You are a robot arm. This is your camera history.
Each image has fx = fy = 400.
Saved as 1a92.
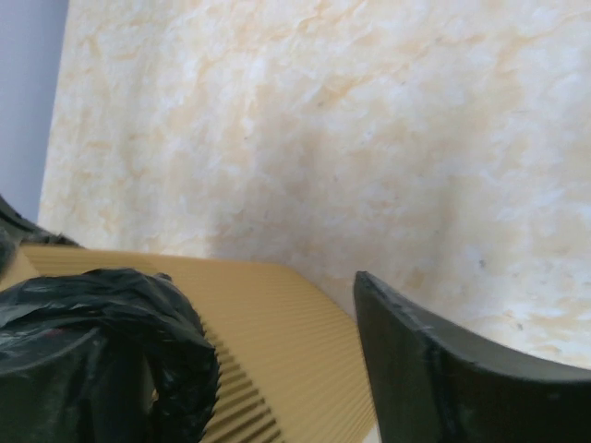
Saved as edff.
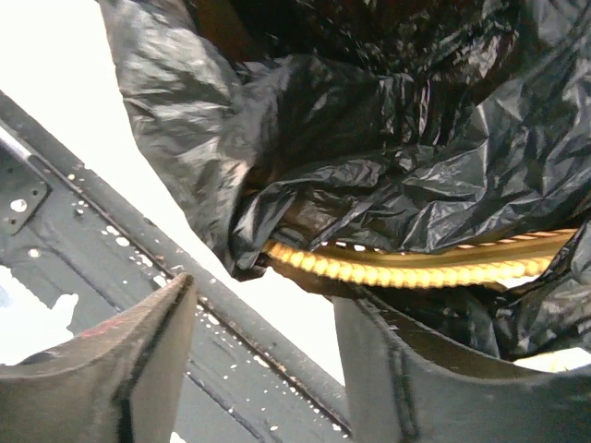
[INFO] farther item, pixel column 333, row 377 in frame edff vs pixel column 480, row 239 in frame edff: Pixel column 333, row 377 in frame edff.
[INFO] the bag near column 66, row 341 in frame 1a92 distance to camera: 7.9 cm.
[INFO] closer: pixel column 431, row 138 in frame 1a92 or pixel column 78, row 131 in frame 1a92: Pixel column 431, row 138 in frame 1a92.
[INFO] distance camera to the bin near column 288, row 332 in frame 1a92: 29.5 cm.
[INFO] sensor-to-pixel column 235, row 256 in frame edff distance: 9.8 cm.
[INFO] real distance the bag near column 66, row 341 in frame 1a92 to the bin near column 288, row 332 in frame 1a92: 22.7 cm.
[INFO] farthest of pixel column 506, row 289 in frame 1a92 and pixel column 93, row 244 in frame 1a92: Pixel column 93, row 244 in frame 1a92.
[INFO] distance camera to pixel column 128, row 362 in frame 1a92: 10.2 cm.
